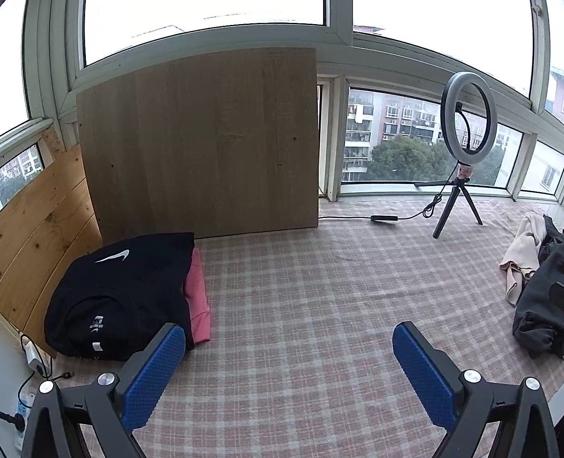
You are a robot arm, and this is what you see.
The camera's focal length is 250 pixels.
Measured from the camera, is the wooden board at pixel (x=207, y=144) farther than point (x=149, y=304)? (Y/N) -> Y
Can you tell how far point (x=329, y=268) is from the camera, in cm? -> About 47.5 centimetres.
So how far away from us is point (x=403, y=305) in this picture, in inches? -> The camera is 15.5 inches from point (x=403, y=305).
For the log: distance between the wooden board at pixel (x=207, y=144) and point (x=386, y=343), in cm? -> Best guess: 49.1 centimetres.
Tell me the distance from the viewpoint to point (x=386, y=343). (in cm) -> Depth: 33.7 centimetres.
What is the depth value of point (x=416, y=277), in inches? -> Looks like 17.5 inches.
